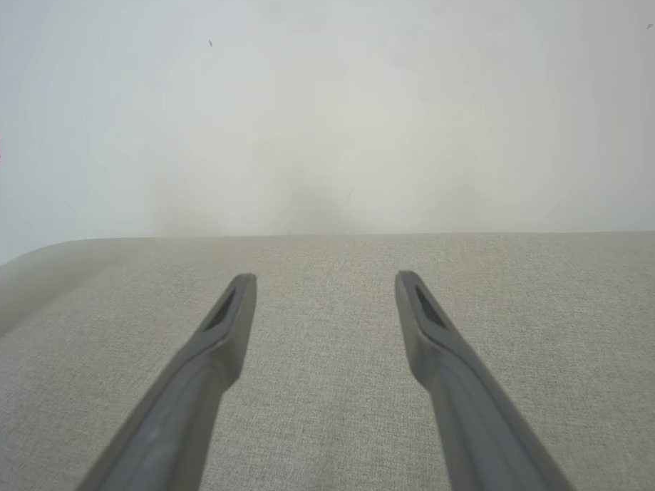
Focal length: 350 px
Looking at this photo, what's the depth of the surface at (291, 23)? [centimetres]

The surface at (291, 23) lies at roughly 47.0cm from the camera.

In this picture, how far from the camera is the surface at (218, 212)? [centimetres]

From the viewpoint of this photo, the surface at (218, 212) is 66.8cm away.

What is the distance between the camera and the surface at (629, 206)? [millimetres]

The surface at (629, 206) lies at roughly 455mm from the camera.

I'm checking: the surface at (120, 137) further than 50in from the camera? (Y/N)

N

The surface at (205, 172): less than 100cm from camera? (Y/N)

Y

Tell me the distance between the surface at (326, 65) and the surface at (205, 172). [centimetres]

The surface at (326, 65) and the surface at (205, 172) sit about 28.7cm from each other.

